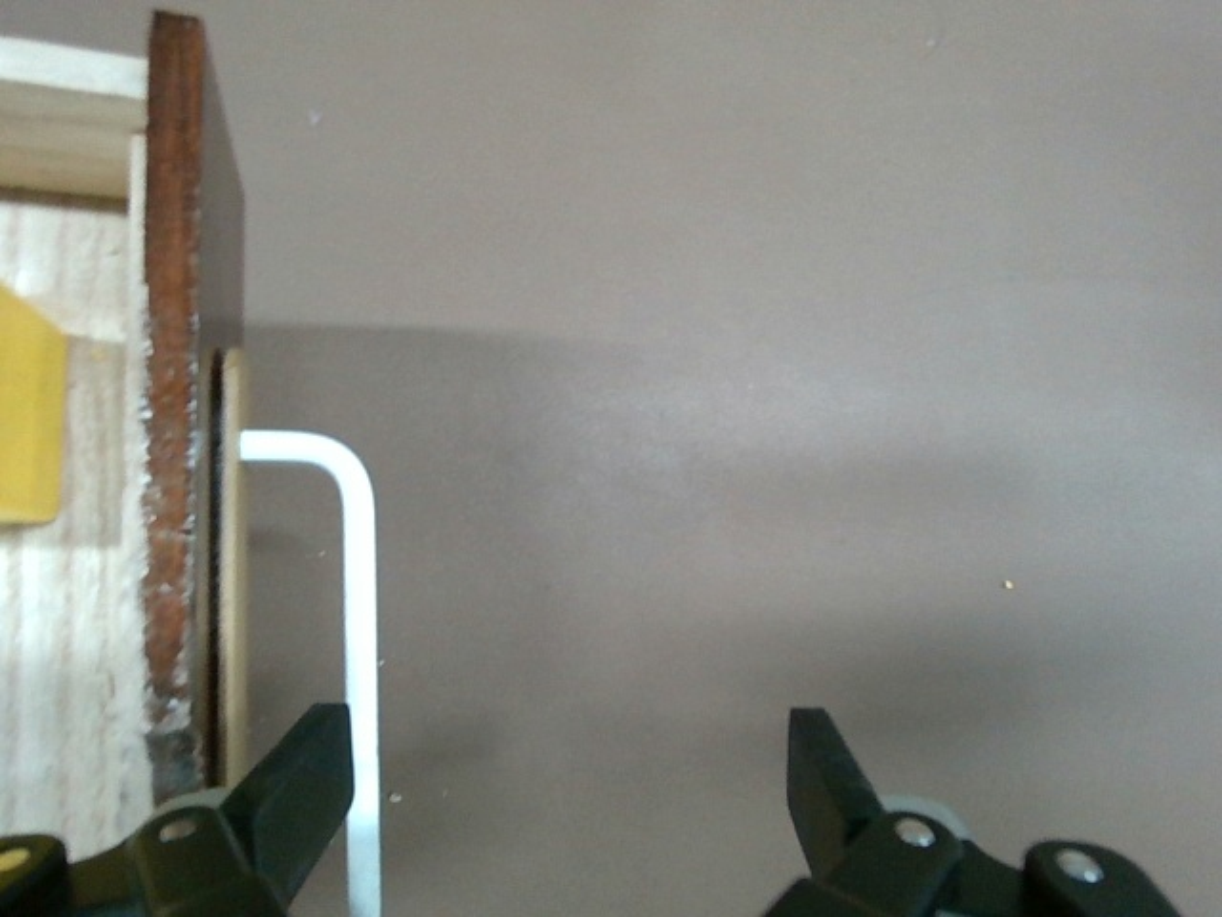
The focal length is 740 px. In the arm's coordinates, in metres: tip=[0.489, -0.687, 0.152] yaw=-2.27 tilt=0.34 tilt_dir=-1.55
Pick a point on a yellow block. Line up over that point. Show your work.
Yellow block: pixel (31, 342)
Going straight down, the gripper lands at: (497, 660)
Offset right in the image ≈ -0.130 m
Offset up in the image ≈ 0.099 m
Image right, in the arm's axes = (cos(yaw), sin(yaw)) = (cos(-2.27), sin(-2.27)) = (-0.644, -0.765)
Image up, in the arm's axes = (-sin(yaw), cos(yaw)) = (0.765, -0.644)
Move = offset right × image right + offset up × image up = -0.130 × (-0.644, -0.765) + 0.099 × (0.765, -0.644) = (0.159, 0.036) m
New position = tip + move = (0.489, -0.687) + (0.159, 0.036) = (0.648, -0.651) m
Length of the move = √(0.159² + 0.036²) = 0.163 m
Lined up before the move (within 0.02 m)? 0.163 ≥ 0.02, so no
